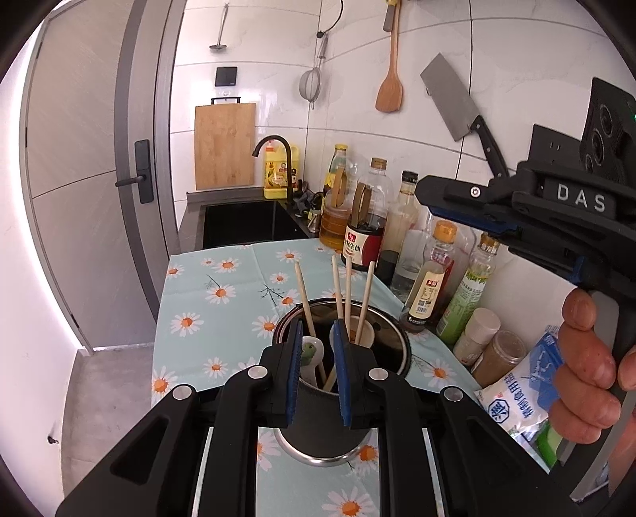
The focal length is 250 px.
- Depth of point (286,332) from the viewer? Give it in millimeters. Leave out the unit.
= 185
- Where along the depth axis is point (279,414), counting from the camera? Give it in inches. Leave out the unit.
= 2.5
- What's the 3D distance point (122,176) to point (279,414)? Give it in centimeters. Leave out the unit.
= 117.3
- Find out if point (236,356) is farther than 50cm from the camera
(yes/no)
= no
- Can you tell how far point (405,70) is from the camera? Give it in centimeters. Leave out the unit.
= 41.2
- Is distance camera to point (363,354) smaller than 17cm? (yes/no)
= yes
